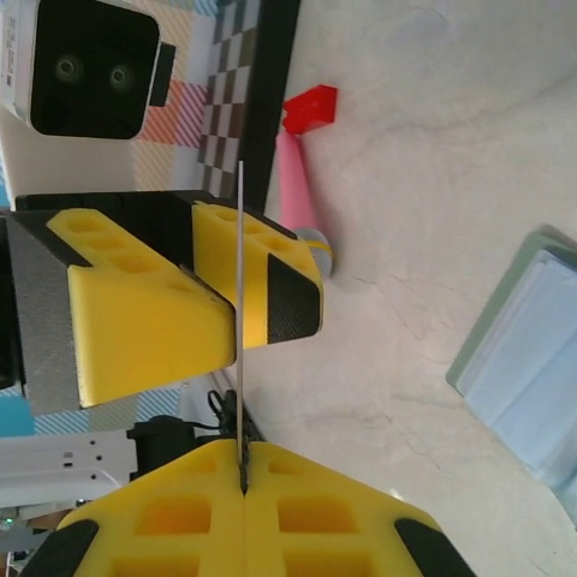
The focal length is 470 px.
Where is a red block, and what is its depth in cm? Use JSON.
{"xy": [310, 111], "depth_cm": 43.6}
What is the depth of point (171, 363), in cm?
10.9
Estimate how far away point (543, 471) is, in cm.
22.8
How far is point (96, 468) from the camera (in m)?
0.463
